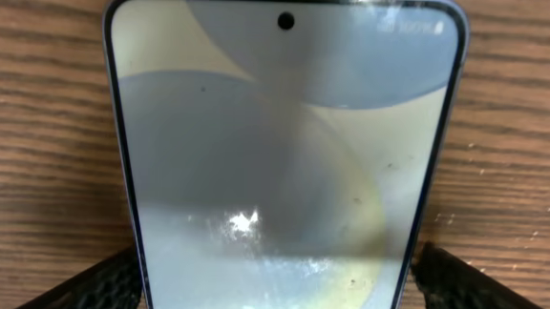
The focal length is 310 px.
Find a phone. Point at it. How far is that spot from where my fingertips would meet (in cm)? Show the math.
Where the fingertips would meet: pixel (268, 266), depth: about 9.5 cm
Phone: pixel (284, 90), depth: about 7.3 cm
Ahead = object depth - fingertip depth = 7.3 - 9.5 = -2.2 cm
Right of the fingertips: about 0.4 cm
Down from the fingertips: about -4.9 cm
Distance = sqrt(ahead^2 + right^2 + down^2) = sqrt((-2.2)^2 + 0.4^2 + (-4.9)^2) = 5.4 cm
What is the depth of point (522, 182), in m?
0.09
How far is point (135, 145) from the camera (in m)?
0.08
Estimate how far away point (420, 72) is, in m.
0.07
